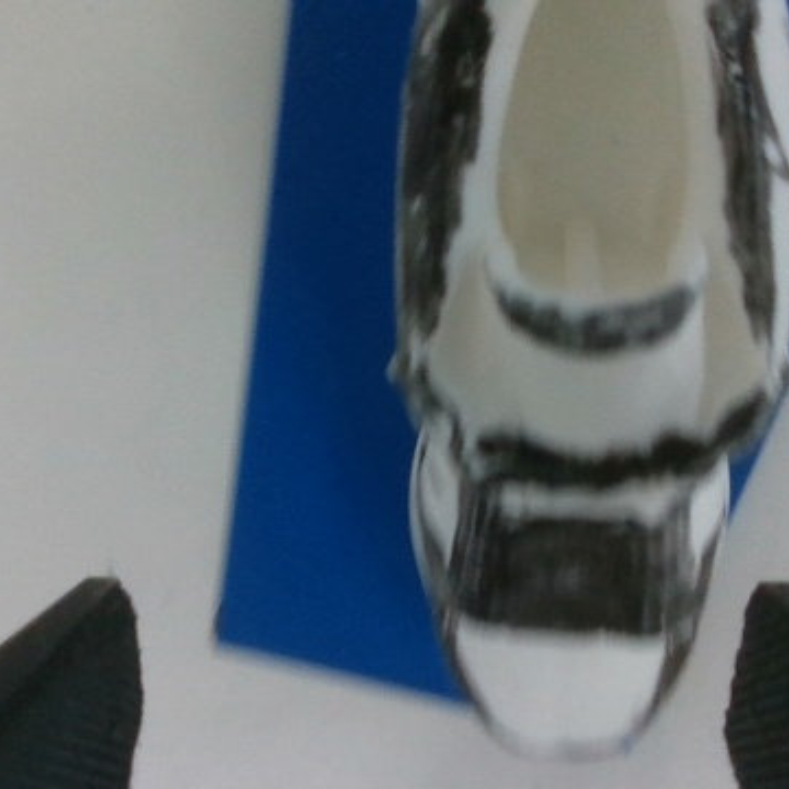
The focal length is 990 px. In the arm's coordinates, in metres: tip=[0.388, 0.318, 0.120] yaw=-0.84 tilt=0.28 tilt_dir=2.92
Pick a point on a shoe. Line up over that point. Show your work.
Shoe: at (588, 373)
Spot straight below the gripper: (491, 446)
Gap right in the picture ≈ 0.013 m
Gap up in the picture ≈ 0.015 m
Picture right, in the arm's axes = (cos(yaw), sin(yaw)) = (cos(-0.84), sin(-0.84)) = (0.667, -0.745)
Picture up, in the arm's axes = (-sin(yaw), cos(yaw)) = (0.745, 0.667)
Move = gap right × picture right + gap up × picture up = 0.013 × (0.667, -0.745) + 0.015 × (0.745, 0.667) = (0.020, 0.000) m
Goal = tip + move = (0.388, 0.318) + (0.020, 0.000) = (0.408, 0.318) m
Length of the move = √(0.020² + 0.000²) = 0.02000 m
Lined up to begin with (within 0.02 m)? 0.02000 ≥ 0.02, so no
